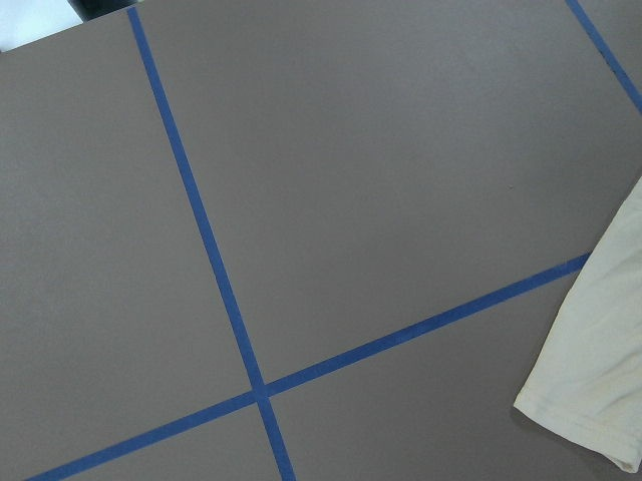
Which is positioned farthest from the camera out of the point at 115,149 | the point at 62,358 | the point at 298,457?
the point at 115,149

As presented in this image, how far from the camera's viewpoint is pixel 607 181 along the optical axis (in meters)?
0.398

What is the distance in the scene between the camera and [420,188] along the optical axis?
405 mm

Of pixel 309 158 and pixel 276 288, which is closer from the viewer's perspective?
pixel 276 288

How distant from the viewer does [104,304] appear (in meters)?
0.390

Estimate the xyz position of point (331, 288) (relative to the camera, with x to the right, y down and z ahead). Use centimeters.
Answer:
(0.8, 3.7, 38.6)

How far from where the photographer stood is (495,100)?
423 millimetres

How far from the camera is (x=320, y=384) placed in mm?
366

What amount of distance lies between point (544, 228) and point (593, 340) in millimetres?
95

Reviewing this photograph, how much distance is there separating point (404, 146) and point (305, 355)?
0.201 meters

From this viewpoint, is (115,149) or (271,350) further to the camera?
(115,149)

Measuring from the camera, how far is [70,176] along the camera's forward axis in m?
0.422

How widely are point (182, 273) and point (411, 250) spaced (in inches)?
7.66

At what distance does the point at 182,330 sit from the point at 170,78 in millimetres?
239

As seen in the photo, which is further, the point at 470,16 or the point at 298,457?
the point at 470,16

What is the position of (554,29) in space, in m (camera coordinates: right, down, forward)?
(0.220, -0.202, 0.440)

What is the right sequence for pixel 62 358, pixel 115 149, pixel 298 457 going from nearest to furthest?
pixel 298 457, pixel 62 358, pixel 115 149

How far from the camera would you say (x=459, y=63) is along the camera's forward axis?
435 millimetres

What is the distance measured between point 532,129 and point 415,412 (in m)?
0.264

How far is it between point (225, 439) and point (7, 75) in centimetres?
40.4

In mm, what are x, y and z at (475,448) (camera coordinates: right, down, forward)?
(116, 154, 349)

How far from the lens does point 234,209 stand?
407 millimetres

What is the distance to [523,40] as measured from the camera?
1.437 feet
